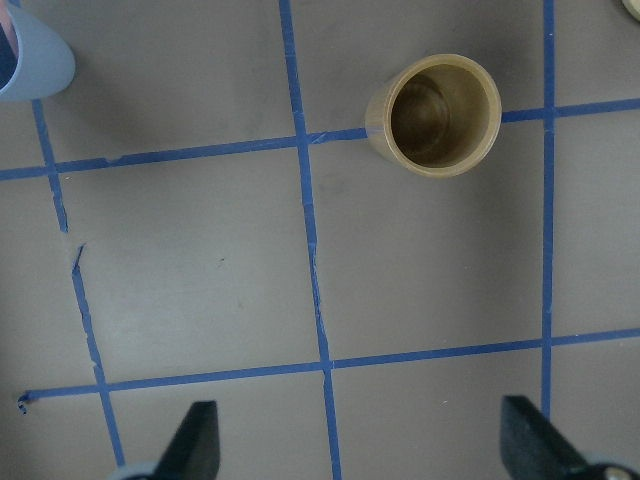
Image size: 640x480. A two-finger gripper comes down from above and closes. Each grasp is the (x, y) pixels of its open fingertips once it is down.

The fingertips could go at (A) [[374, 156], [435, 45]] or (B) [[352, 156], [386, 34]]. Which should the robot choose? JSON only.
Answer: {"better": "A", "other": "slips"}

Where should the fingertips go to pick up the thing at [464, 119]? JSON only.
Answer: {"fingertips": [[403, 175], [422, 53]]}

